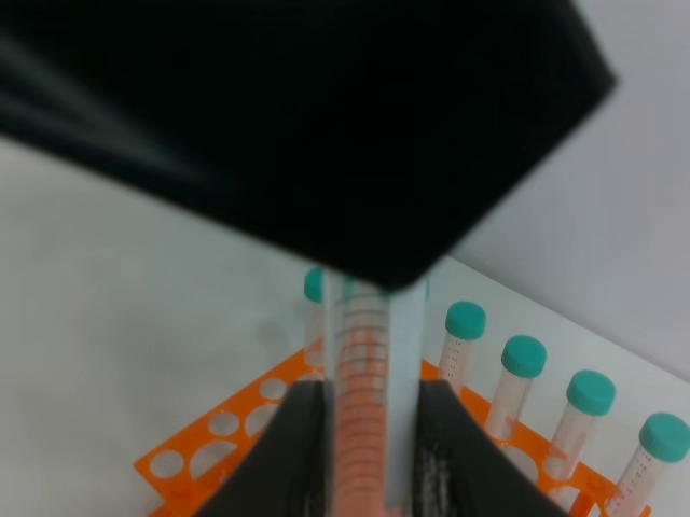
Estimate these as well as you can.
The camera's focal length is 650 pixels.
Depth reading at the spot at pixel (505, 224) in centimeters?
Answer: 57.6 cm
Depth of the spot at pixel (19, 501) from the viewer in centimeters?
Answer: 37.4 cm
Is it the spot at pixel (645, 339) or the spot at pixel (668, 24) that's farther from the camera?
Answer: The spot at pixel (645, 339)
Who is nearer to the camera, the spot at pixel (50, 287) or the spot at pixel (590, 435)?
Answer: The spot at pixel (590, 435)
